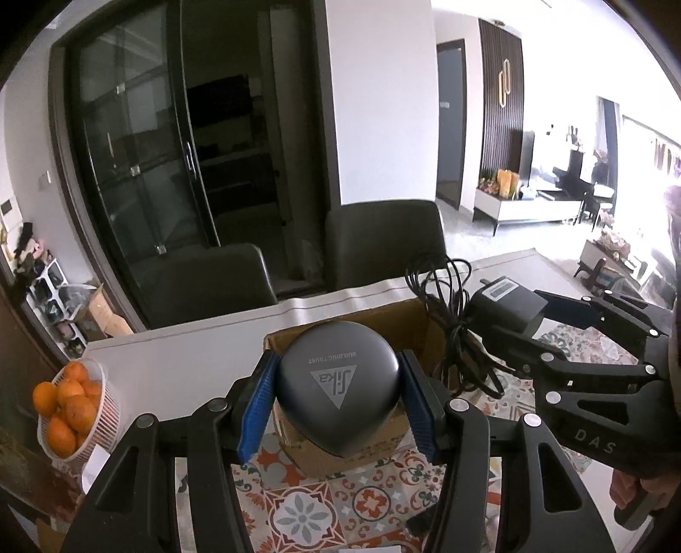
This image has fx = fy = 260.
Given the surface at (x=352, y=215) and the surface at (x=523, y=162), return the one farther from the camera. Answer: surface at (x=523, y=162)
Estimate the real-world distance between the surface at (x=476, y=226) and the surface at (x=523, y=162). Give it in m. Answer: 1.06
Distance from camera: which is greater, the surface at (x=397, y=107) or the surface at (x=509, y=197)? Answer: surface at (x=509, y=197)
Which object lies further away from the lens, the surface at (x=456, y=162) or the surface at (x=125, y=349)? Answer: surface at (x=456, y=162)
